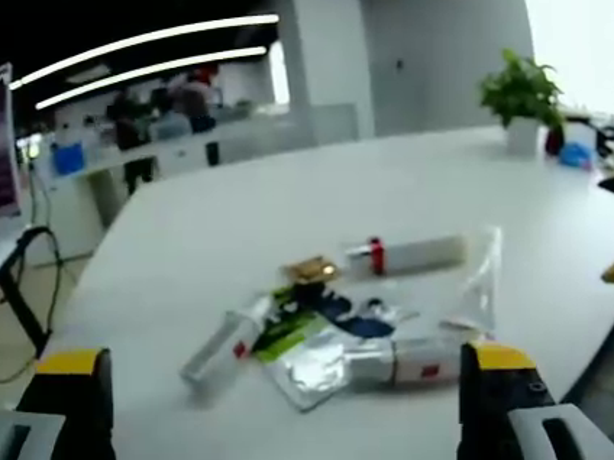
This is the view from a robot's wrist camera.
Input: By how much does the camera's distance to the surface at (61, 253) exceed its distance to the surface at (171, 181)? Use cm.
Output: 107.8 centimetres
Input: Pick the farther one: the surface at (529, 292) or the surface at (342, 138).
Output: the surface at (342, 138)
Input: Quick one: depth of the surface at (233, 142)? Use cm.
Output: 172.2 centimetres
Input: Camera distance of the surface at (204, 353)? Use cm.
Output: 23.4 centimetres
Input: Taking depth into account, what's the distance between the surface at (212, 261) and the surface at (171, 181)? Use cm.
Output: 68.8 centimetres
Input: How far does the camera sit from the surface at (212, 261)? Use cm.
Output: 44.4 centimetres
